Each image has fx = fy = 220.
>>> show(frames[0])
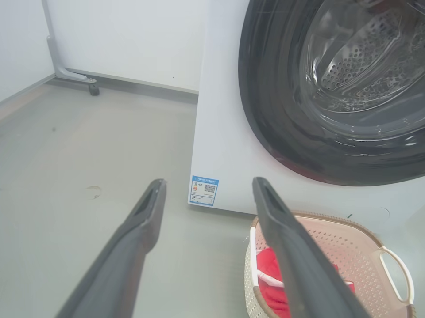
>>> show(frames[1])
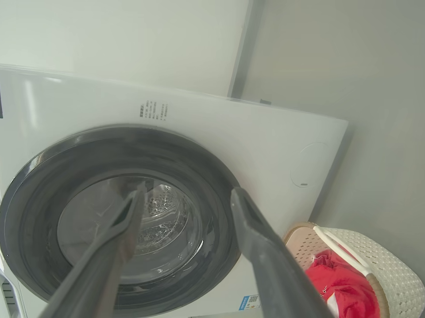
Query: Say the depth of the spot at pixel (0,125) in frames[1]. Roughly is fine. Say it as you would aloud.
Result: Twenty-eight centimetres.
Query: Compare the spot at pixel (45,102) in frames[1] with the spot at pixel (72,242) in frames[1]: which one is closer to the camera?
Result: The spot at pixel (45,102) in frames[1].
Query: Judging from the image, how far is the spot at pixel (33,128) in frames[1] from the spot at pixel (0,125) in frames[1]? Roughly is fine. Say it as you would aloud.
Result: Four centimetres.
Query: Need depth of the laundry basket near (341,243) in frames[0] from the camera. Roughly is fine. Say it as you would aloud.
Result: Fifty-two centimetres.
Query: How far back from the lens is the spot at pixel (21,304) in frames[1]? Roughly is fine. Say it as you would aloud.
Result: Thirty-nine centimetres.
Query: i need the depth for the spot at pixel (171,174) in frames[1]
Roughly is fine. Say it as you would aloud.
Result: Thirty-seven centimetres.
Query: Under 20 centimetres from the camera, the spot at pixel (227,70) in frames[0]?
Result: No.
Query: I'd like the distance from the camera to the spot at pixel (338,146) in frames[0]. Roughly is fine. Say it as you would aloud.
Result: Forty-one centimetres.
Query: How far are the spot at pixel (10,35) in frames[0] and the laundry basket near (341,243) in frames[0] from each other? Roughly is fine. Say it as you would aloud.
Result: One hundred thirty-four centimetres.
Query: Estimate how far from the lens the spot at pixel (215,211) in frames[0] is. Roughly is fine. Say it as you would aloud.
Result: Sixty-six centimetres.
